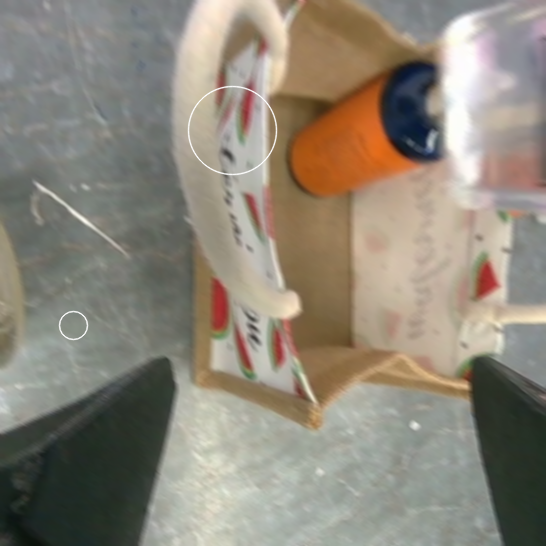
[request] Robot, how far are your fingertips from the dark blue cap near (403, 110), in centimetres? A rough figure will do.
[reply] 18
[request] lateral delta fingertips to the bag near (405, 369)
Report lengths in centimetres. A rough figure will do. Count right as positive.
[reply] 4
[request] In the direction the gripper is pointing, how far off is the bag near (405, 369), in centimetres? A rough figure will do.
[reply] 6
